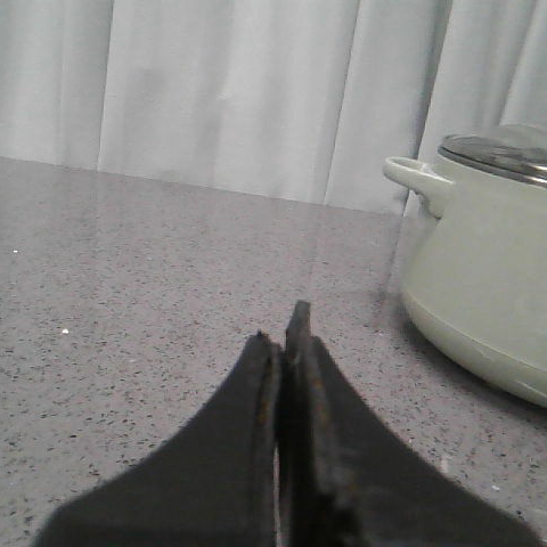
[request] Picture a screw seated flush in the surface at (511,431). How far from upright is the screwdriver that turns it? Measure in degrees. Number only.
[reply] 0
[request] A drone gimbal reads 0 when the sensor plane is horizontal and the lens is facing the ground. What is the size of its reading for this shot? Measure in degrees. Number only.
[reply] 70
